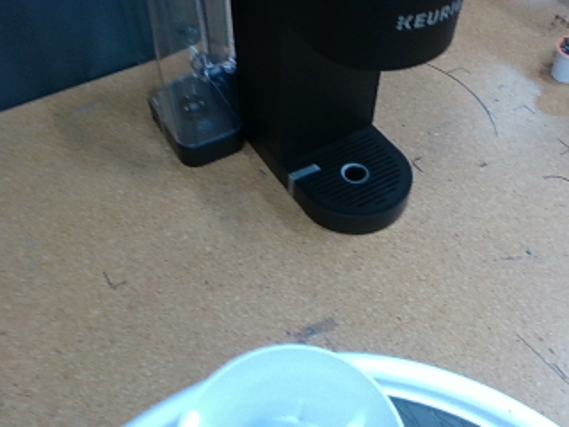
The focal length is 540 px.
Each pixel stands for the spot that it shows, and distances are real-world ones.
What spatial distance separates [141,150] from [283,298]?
25.1cm

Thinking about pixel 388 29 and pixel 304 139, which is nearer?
pixel 388 29

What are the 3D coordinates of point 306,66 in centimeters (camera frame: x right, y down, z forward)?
(1.2, -13.1, 48.8)

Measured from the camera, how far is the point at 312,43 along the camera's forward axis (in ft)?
1.333

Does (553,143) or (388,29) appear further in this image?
(553,143)

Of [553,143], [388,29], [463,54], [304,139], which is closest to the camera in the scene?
[388,29]

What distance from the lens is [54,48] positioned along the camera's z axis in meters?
0.656

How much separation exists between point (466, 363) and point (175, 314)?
9.95 inches

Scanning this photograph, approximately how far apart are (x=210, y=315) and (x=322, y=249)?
0.125 m

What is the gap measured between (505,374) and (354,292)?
0.462 feet

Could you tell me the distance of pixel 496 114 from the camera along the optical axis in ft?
2.168

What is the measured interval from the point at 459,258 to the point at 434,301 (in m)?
0.057

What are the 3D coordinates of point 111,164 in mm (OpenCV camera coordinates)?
(-200, -53, 600)

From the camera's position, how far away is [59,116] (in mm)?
651

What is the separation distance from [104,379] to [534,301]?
14.89 inches

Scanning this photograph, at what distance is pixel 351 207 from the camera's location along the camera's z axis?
52.6 cm

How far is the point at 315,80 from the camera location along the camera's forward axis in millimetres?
506

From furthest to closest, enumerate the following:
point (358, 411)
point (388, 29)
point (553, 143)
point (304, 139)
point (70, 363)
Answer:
point (553, 143)
point (304, 139)
point (70, 363)
point (388, 29)
point (358, 411)

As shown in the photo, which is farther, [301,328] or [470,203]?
[470,203]

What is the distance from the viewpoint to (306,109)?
526mm

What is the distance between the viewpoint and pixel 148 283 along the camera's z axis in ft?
1.647

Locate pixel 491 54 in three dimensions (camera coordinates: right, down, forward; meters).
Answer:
(0.267, -0.214, 0.739)

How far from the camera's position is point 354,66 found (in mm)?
391
